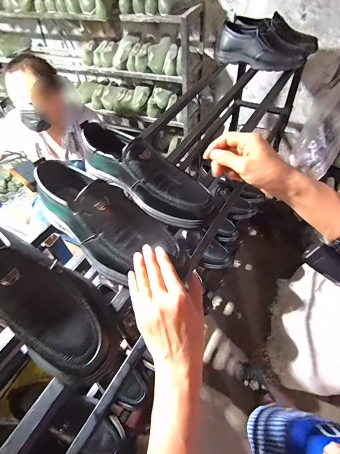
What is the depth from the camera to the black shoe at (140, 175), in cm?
44.2
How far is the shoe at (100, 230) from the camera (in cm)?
38.5
